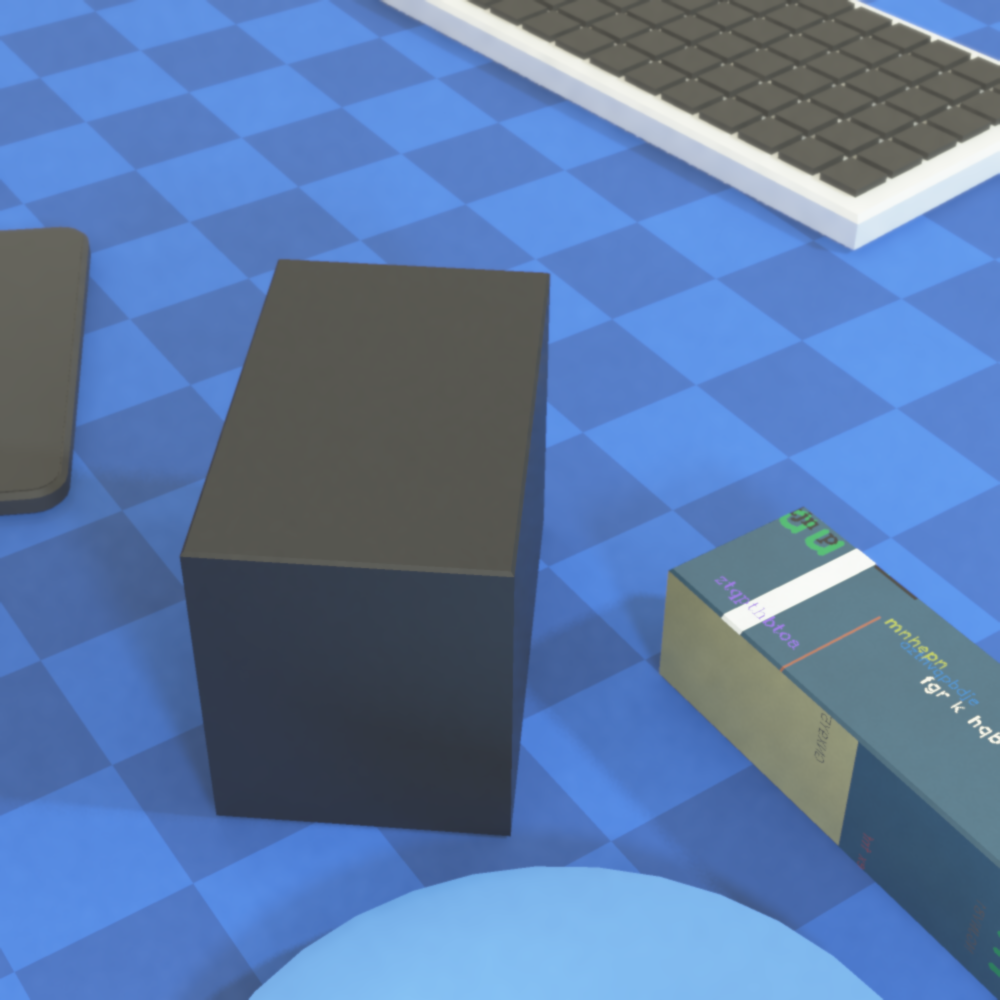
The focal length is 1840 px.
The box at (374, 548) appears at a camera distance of 37.5 cm.
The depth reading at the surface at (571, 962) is 38.3 cm.
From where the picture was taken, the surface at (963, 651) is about 41.7 cm away.
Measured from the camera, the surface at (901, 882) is 40.3 cm away.
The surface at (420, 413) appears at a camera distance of 41.0 cm.
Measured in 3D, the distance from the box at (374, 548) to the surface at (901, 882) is 13.8 cm.
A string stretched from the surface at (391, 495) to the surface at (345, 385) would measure 4.1 cm.
